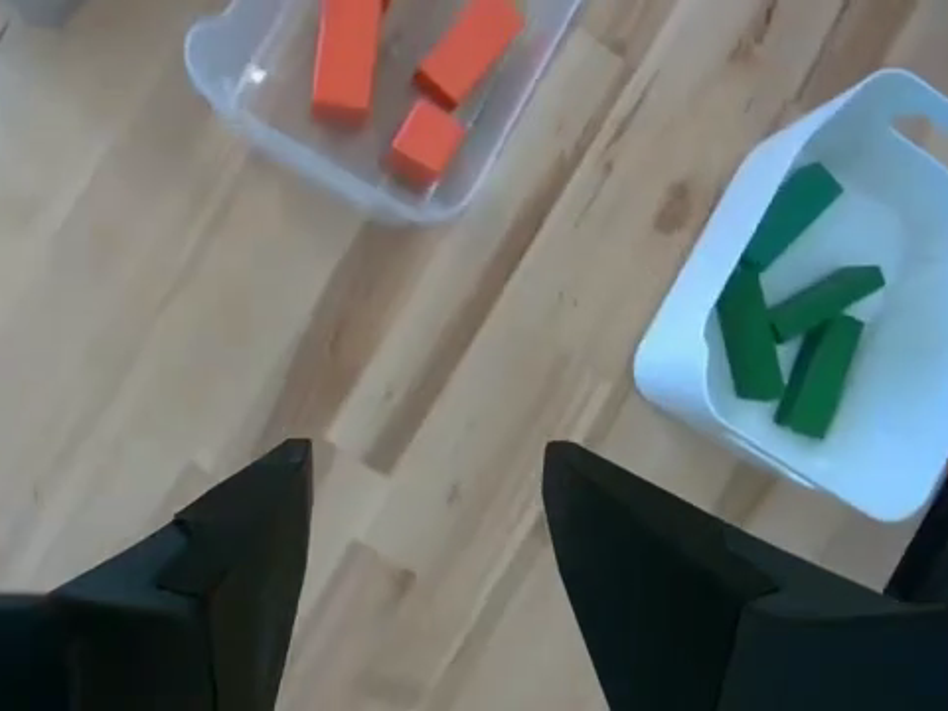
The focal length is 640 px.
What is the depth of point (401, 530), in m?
0.36
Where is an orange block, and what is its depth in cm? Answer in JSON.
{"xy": [348, 38], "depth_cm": 31.7}
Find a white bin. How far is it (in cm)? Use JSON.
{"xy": [915, 220], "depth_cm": 37.8}
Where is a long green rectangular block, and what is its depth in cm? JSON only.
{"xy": [826, 354], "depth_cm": 37.2}
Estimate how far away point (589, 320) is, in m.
0.37
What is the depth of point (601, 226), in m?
0.37
